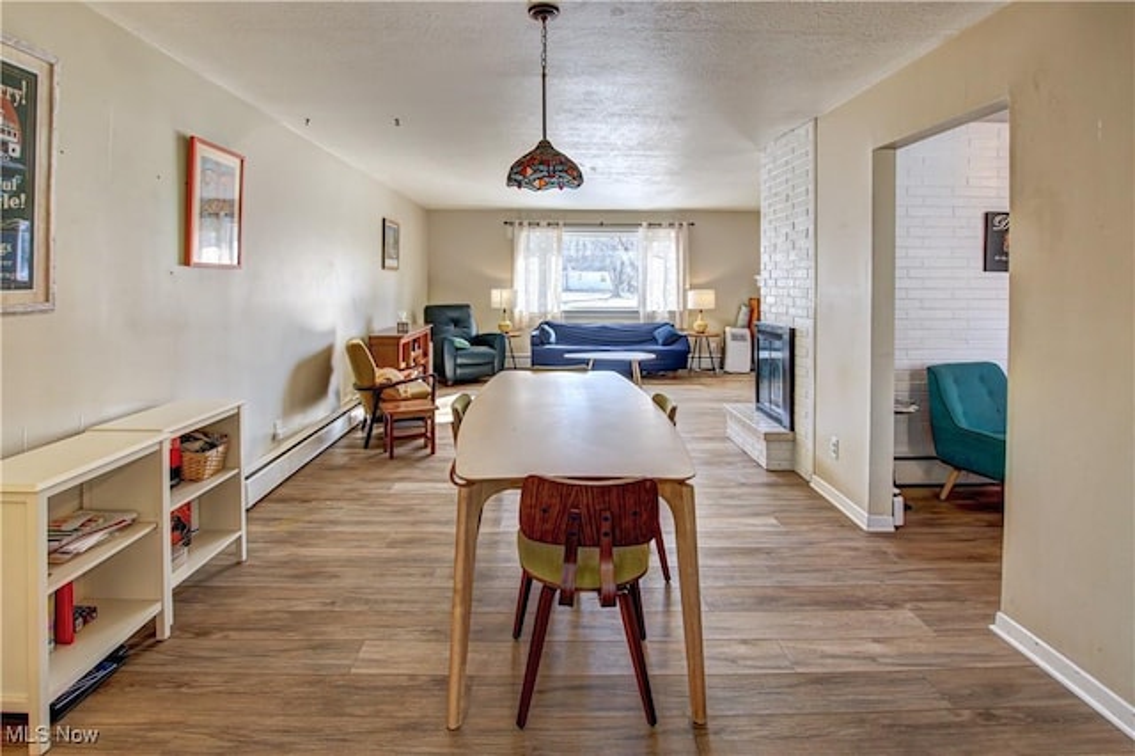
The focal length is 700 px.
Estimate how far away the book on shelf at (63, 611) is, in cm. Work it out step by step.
Endpoints: (65, 584), (65, 645)
True span: about 18.9 cm
Span in pixels = 645 - 584 = 61 px
Depth = focal length * true span / span in pixels = 700 * 18.9 / 61 = 216.9 cm
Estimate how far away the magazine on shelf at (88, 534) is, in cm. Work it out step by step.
Endpoints: (47, 556), (136, 512)
True span: about 31.7 cm
Span in pixels = sqrt((136 - 47)^2 + (556 - 512)^2) = 99 px
Depth = focal length * true span / span in pixels = 700 * 31.7 / 99 = 224.1 cm
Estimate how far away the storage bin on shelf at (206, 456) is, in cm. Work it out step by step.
Endpoints: (201, 430), (201, 481)
True span: about 21.3 cm
Span in pixels = 481 - 430 = 51 px
Depth = focal length * true span / span in pixels = 700 * 21.3 / 51 = 292.4 cm
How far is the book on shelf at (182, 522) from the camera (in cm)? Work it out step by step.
Endpoints: (184, 503), (184, 547)
True span: about 18.2 cm
Span in pixels = 547 - 503 = 44 px
Depth = focal length * true span / span in pixels = 700 * 18.2 / 44 = 289.5 cm
